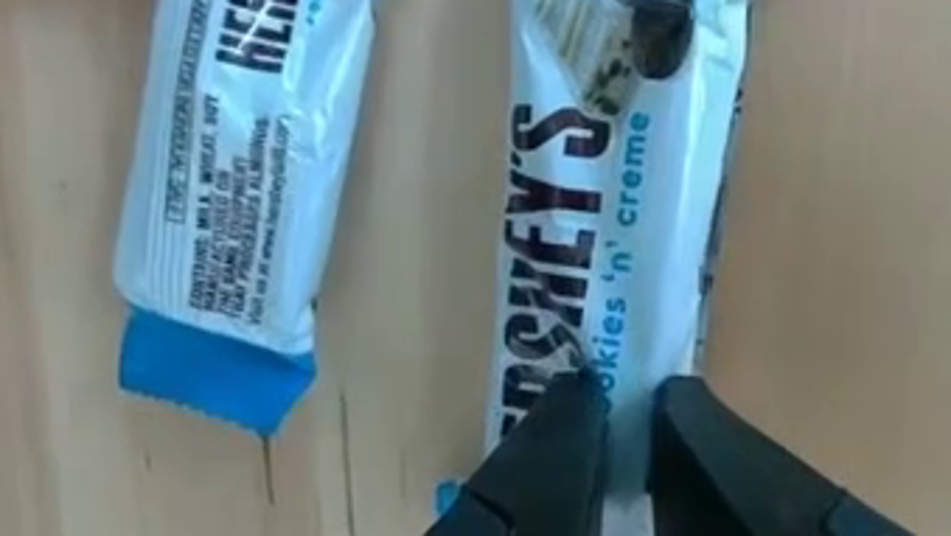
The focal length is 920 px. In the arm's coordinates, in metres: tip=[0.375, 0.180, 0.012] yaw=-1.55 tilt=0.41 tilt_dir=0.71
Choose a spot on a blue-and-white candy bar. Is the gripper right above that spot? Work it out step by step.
Blue-and-white candy bar: pixel (615, 195)
Going straight down, the gripper lands at: (660, 411)
Error right in the picture ≈ -0.002 m
Error up in the picture ≈ 0.027 m
Picture right, in the arm's axes = (cos(yaw), sin(yaw)) = (cos(-1.55), sin(-1.55)) = (0.021, -1.000)
Picture up, in the arm's axes = (-sin(yaw), cos(yaw)) = (1.000, 0.021)
Move = error right · picture right + error up · picture up = -0.002 · (0.021, -1.000) + 0.027 · (1.000, 0.021) = (0.027, 0.003) m
Target = tip + move = (0.375, 0.180) + (0.027, 0.003) = (0.402, 0.183) m
Length of the move = √(0.027² + 0.003²) = 0.027 m
Lined up (within 0.02 m)? 0.027 ≥ 0.02, so no
